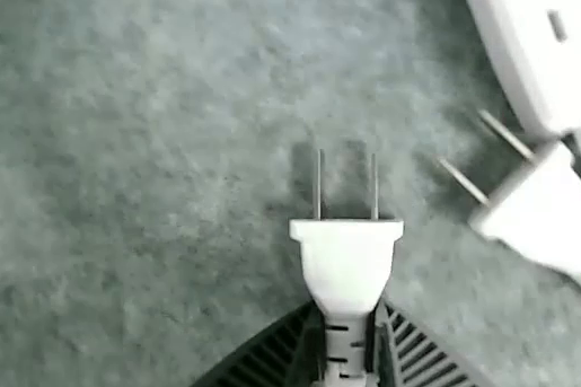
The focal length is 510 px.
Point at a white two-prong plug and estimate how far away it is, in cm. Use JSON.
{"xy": [544, 214], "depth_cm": 8.4}
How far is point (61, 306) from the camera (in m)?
0.106
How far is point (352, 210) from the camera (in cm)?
9.6
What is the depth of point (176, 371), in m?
0.107
